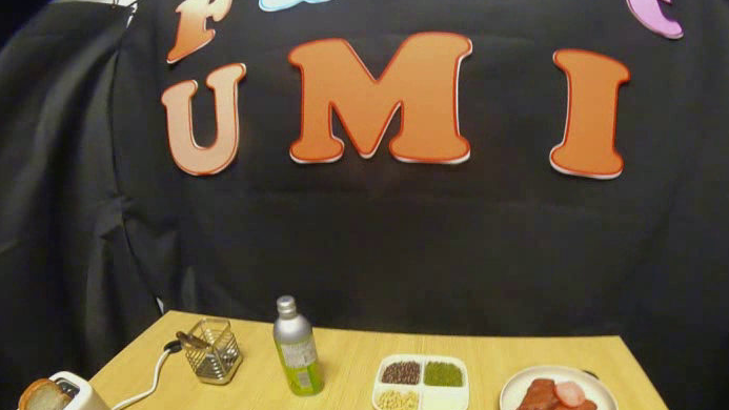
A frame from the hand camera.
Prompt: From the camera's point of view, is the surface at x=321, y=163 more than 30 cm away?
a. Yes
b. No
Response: a

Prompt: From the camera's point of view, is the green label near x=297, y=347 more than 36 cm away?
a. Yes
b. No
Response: a

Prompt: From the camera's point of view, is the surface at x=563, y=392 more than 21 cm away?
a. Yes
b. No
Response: a

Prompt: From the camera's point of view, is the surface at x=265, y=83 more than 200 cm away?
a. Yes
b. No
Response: b

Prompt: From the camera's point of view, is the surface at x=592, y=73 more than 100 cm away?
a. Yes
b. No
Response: b

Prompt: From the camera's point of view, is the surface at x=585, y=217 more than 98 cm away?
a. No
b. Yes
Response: a

